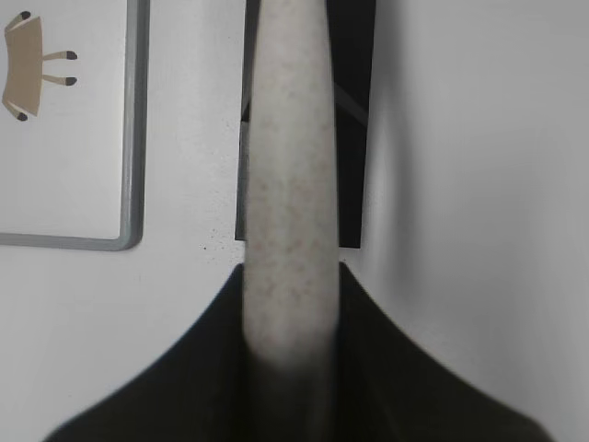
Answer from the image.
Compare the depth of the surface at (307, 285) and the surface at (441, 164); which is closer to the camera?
the surface at (307, 285)
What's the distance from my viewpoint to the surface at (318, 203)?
Its depth is about 0.091m.
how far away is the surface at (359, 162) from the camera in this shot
It's roughly 0.274m from the lens.
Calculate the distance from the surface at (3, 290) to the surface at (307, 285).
0.292m
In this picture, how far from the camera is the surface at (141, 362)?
It's roughly 0.297m from the lens.
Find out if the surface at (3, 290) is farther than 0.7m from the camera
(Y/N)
N
